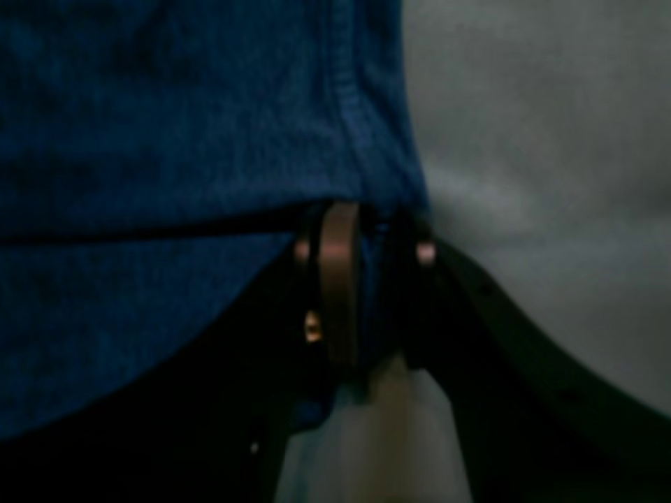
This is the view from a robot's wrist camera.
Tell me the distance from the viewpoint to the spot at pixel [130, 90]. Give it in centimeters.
11.0 cm

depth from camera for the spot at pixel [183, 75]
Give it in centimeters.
10.8 cm

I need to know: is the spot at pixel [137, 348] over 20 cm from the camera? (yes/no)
no

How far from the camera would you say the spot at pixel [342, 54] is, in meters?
0.102 m

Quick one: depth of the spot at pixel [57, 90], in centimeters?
11.1 cm

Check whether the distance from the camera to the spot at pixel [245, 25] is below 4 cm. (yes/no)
no

